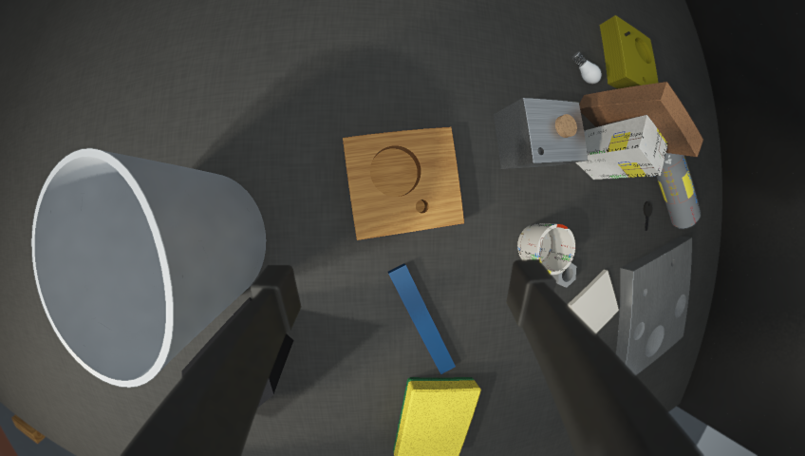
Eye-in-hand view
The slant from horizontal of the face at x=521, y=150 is 90 deg.
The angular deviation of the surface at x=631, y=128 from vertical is 0 deg.
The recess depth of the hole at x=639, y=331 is 0.5 cm.
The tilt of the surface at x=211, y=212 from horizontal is 90 deg.
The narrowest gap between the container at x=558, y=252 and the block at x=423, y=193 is 6.8 cm.
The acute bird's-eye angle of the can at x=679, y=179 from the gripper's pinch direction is 53 deg.
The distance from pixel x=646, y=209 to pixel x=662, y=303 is 14.4 cm.
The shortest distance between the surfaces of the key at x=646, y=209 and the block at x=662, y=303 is 3.6 cm.
